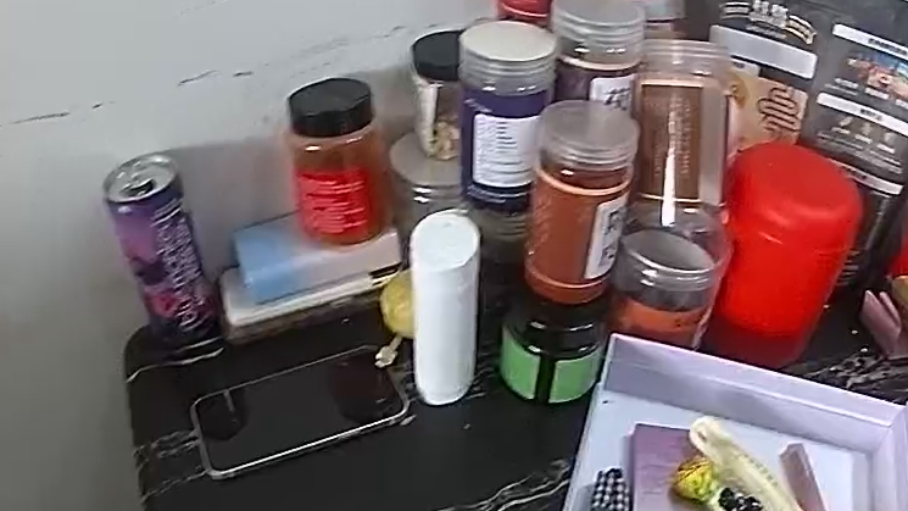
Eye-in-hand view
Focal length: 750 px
Query: Reading this photo left to right like a line of text, which comes first, the white bottle at [444, 255] or the phone?
Options: the white bottle | the phone
Result: the phone
Query: A sideways reach starts at the phone and ends at the white bottle at [444, 255]. Which image direction is that, right or left?
Options: right | left
Result: right
Query: If you stood beside the camera facing the same way as the lens, which side is the red canister on, right or left?
Options: right | left
Result: right
Query: Turning the image 90 degrees counterclockwise, in which half would the red canister land, top or bottom?
Options: bottom | top
Result: top
Query: Picture a shutter sliding down over the image from the top. Which gets covered first: the red canister or the phone?
Options: the phone | the red canister
Result: the red canister
